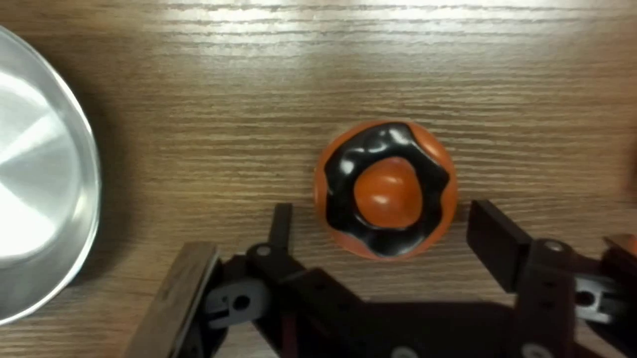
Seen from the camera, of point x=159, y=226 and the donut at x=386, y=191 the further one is point x=159, y=226.
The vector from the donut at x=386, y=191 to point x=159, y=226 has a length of 11.5 centimetres.
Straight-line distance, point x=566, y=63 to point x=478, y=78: 3.8 centimetres.
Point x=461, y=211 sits 17.9 centimetres from the camera.
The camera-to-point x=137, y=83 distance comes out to 17.0 centimetres.
